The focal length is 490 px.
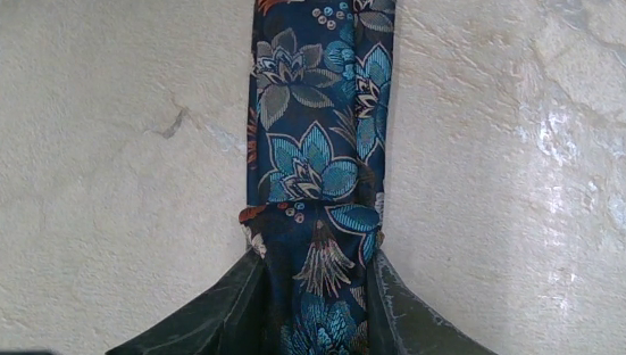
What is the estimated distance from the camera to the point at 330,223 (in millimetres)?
144

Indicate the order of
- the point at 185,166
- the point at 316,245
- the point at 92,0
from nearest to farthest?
the point at 316,245, the point at 185,166, the point at 92,0

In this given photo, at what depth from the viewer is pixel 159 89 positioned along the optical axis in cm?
17.7

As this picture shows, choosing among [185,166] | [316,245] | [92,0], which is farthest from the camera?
[92,0]

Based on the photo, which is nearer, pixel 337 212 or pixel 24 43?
pixel 337 212

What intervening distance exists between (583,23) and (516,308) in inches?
3.97

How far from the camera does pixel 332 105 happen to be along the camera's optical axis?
154 millimetres

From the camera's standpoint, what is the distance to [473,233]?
15.3cm

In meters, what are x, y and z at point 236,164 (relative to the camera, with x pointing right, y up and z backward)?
(-0.025, 0.004, -0.167)

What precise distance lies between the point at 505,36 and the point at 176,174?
0.12m

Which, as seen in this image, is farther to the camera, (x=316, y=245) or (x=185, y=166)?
(x=185, y=166)

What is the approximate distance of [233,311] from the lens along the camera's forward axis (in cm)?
9.7

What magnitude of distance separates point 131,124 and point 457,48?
11.7 cm

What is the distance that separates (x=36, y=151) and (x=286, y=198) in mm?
94

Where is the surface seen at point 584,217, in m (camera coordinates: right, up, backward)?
(0.086, -0.013, -0.149)

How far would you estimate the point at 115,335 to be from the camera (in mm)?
159

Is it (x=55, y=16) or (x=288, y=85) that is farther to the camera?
(x=55, y=16)

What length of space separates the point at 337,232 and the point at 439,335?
0.06 meters

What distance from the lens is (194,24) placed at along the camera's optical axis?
18.2 cm

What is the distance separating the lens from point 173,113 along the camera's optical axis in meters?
0.17

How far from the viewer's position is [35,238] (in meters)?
0.17

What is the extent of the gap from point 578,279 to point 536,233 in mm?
18

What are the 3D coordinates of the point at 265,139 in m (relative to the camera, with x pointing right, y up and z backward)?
(-0.015, 0.012, -0.155)
